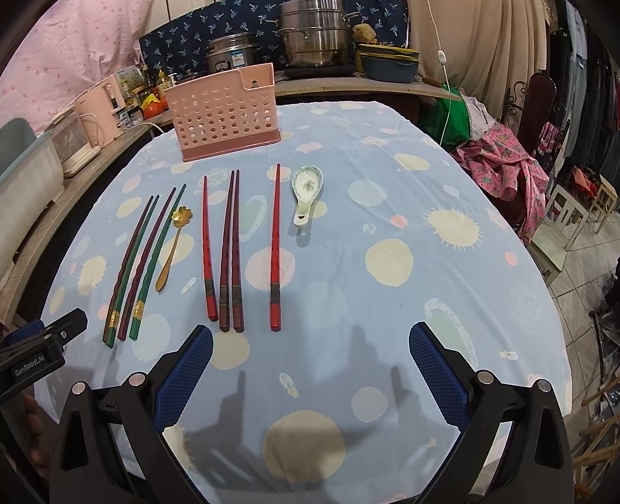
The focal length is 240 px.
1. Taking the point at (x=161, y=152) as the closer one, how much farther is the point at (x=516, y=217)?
approx. 8.2 inches
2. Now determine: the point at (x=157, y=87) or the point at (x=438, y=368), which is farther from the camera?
the point at (x=157, y=87)
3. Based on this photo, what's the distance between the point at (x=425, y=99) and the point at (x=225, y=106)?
approx. 32.2 inches
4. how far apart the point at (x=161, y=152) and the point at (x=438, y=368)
approx. 23.4 inches
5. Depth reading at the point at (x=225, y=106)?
approx. 12.9 inches
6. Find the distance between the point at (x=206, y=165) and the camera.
approx. 14.0 inches
